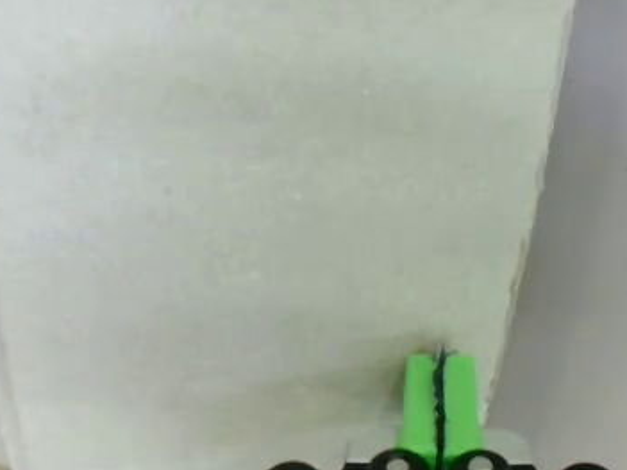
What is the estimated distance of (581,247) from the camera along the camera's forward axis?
0.202 metres

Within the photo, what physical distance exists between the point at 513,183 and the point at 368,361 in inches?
2.24

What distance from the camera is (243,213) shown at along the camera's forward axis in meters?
0.144

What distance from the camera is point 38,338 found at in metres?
0.153

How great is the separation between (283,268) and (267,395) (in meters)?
0.036

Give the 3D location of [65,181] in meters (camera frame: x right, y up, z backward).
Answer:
(-0.057, 0.012, -0.139)

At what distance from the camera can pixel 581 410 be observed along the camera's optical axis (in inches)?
8.81

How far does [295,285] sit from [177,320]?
30 millimetres

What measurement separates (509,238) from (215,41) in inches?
3.23

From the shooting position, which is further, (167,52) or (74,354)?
(74,354)

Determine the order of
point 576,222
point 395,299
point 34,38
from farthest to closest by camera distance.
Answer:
point 576,222, point 395,299, point 34,38

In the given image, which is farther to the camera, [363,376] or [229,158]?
[363,376]

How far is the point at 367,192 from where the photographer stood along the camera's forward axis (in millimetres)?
143

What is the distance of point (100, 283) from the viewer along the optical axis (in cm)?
14.9

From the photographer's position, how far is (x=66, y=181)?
14.0 centimetres

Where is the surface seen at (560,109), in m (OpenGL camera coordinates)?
(0.077, 0.040, -0.188)

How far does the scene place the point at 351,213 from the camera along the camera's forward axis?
14.5 cm

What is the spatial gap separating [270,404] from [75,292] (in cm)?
5.7

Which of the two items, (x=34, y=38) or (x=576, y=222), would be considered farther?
(x=576, y=222)

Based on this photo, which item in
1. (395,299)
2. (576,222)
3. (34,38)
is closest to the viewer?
(34,38)

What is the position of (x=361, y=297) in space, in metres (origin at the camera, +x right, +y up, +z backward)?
(0.011, -0.015, -0.152)

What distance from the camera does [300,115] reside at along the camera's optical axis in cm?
13.6
